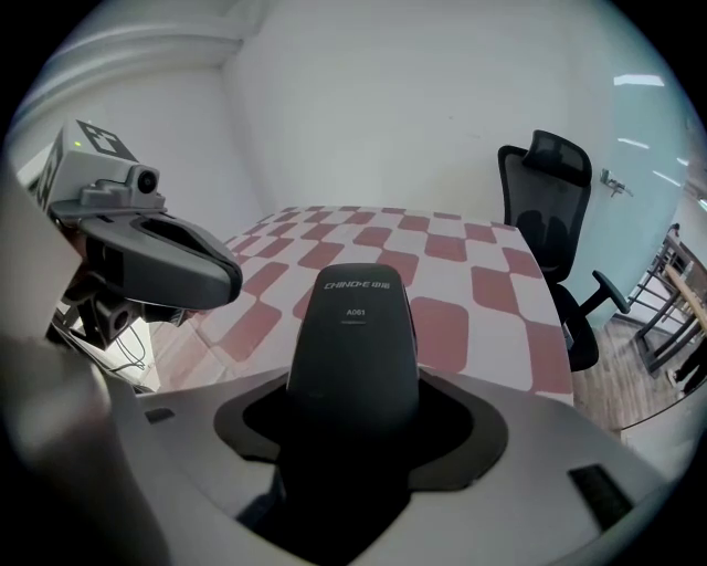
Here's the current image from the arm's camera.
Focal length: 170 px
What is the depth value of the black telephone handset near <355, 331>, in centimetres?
Roughly 8.1 cm from the viewpoint.
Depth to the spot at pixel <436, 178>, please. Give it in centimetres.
Depth: 74.4 cm.
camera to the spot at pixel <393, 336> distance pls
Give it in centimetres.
The spot at pixel <393, 336> sits about 7.7 cm away.
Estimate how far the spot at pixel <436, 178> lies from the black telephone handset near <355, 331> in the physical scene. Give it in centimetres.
Close to 97.6 cm.
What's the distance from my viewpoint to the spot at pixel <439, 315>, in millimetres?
I'd say 175 mm.
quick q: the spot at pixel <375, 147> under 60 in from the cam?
Yes.
